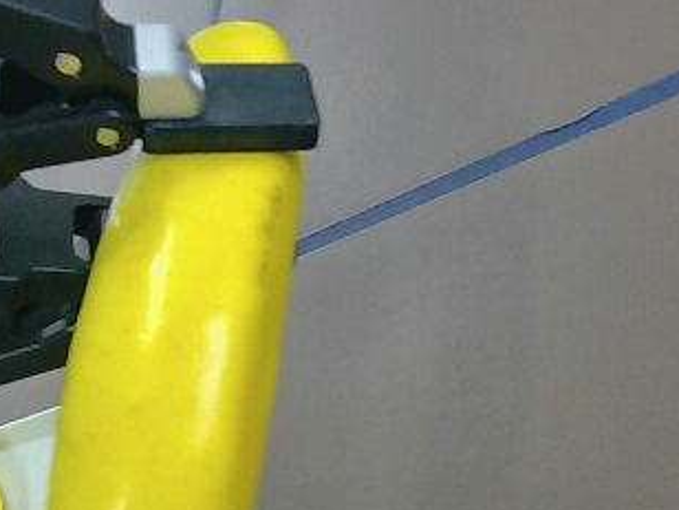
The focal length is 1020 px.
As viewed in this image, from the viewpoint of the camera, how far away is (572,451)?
14.27 inches

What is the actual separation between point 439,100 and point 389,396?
0.476 feet

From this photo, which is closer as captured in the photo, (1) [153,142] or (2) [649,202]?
(1) [153,142]

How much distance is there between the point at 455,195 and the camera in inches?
18.09

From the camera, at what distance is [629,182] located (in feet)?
1.265

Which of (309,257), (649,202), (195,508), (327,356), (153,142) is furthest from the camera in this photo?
(309,257)

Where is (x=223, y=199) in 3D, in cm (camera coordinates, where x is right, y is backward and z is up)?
(-2.6, -22.6, 1.2)

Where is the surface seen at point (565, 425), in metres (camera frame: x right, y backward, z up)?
(0.082, -0.368, -0.061)

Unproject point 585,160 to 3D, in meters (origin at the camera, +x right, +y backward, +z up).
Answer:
(0.097, -0.406, 0.037)

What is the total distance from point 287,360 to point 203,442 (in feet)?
1.029

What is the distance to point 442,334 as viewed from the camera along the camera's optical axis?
1.425 feet

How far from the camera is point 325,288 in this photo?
0.510 meters

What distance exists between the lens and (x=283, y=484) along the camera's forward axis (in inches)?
18.95

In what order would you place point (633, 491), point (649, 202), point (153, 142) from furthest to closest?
point (649, 202), point (633, 491), point (153, 142)

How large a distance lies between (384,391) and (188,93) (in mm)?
251

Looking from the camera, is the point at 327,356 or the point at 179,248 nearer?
the point at 179,248

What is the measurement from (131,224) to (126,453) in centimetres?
5.2

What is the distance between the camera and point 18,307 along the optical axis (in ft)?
0.833

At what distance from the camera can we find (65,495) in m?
0.204

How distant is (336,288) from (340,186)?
2.30 inches

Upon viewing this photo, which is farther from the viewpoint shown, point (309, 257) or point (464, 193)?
point (309, 257)

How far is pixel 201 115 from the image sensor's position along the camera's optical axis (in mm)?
229
